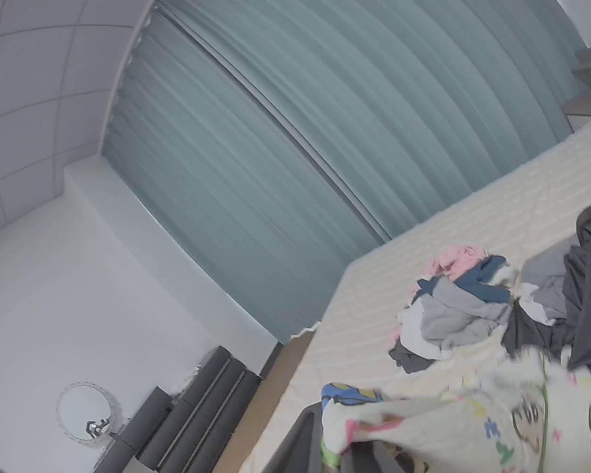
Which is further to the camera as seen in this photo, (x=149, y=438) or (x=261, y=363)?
(x=261, y=363)

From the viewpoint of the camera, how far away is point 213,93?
158.5 cm

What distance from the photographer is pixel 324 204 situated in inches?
64.77

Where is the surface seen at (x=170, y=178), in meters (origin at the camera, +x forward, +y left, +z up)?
(2.067, 1.109, 0.537)

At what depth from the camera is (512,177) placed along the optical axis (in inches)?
32.45

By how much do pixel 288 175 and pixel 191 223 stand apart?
1.08 metres

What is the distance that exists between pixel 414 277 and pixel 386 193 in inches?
28.75

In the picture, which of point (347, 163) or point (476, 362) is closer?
point (476, 362)

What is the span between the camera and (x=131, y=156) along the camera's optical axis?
2142 mm

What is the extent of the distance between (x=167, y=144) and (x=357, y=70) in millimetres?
1576

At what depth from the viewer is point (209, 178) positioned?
75.40 inches

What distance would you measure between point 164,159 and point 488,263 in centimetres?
233.8

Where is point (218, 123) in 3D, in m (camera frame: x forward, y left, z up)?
(1.675, 0.553, 0.810)

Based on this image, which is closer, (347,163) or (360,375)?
(360,375)

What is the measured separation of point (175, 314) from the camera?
215.8cm

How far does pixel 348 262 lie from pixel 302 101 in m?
1.13

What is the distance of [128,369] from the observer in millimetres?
1749

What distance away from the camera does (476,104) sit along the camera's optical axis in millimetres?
1024

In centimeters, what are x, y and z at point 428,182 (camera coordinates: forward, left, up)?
(130.2, -76.8, 33.7)

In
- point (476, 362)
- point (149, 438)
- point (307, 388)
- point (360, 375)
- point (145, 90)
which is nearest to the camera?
point (476, 362)

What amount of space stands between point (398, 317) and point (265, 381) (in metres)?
1.94

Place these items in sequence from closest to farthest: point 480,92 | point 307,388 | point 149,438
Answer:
point 307,388
point 480,92
point 149,438

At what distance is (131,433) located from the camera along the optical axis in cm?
122.6
